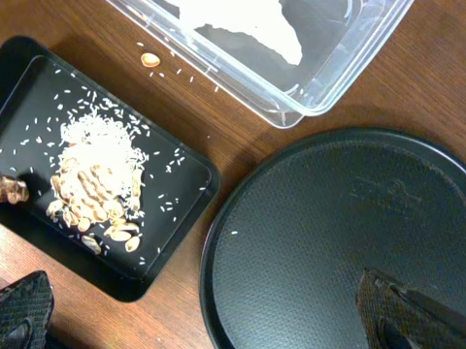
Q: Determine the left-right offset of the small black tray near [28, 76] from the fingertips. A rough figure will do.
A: Roughly 209 millimetres to the left for the small black tray near [28, 76].
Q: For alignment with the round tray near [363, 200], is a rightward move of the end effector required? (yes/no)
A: Yes
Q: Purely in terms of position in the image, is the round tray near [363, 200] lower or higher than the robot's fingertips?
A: In the image, the round tray near [363, 200] appears higher than the robot's fingertips.
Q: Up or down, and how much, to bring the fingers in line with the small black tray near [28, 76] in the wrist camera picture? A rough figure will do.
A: Move 16 millimetres up.
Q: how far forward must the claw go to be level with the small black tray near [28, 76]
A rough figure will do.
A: About 307 millimetres, forward only.
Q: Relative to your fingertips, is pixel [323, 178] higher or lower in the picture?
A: In the picture, pixel [323, 178] appears higher than the fingertips.
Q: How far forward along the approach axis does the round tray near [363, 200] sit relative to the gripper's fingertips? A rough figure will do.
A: I'd say 255 millimetres.
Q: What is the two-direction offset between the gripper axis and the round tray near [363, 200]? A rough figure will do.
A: The in-plane displacement from the gripper axis to the round tray near [363, 200] amounts to 187 millimetres to the right and 120 millimetres down.
